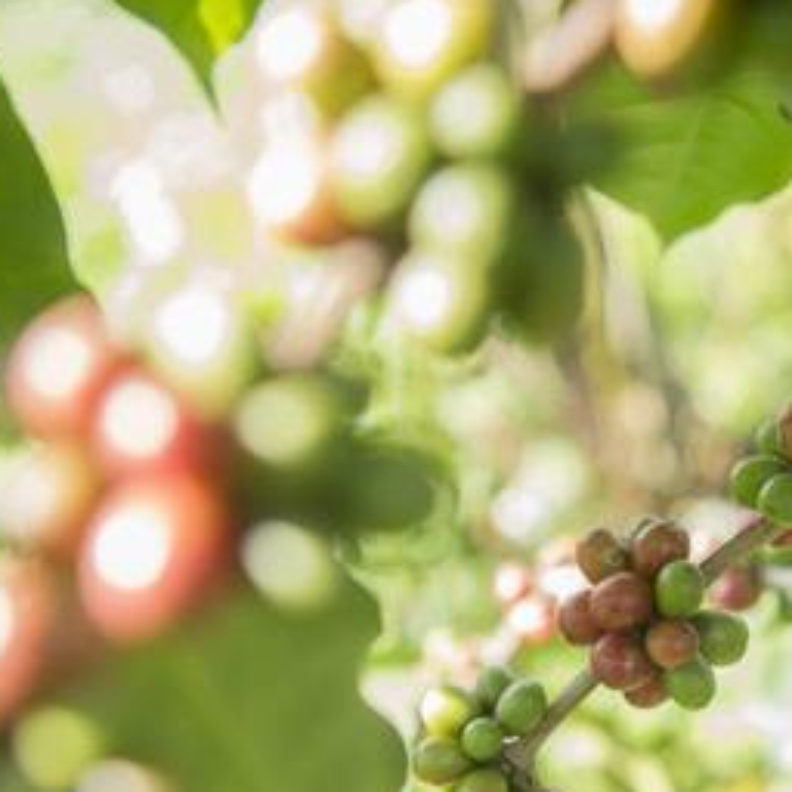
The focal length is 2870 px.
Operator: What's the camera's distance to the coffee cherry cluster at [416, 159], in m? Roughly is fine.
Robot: 0.28m
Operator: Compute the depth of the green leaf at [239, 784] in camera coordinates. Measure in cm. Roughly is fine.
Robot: 28cm
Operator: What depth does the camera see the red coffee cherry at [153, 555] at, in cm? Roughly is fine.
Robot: 27cm
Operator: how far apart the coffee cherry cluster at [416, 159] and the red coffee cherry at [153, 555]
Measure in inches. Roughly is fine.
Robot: 2in
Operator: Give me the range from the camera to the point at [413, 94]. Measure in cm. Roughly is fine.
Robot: 28cm
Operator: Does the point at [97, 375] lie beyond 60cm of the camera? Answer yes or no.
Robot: no
